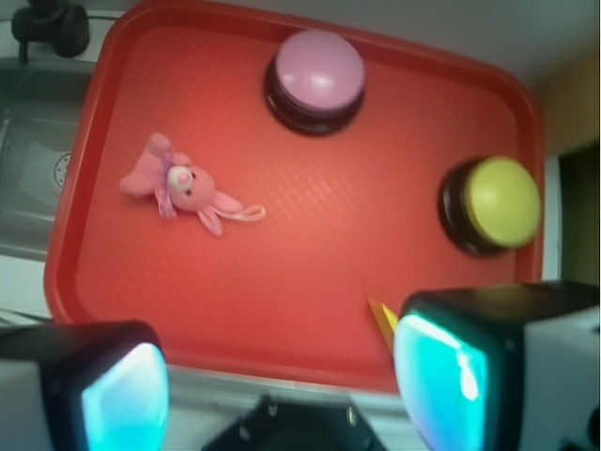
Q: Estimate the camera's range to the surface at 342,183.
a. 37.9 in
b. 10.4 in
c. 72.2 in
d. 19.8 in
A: b. 10.4 in
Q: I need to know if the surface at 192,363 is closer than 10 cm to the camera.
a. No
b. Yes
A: a. No
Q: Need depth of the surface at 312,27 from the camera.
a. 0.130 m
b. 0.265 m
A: b. 0.265 m
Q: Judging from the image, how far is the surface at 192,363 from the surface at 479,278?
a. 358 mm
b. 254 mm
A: b. 254 mm
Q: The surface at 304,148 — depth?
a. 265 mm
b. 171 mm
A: a. 265 mm
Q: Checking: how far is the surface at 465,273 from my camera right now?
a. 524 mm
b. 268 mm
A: b. 268 mm
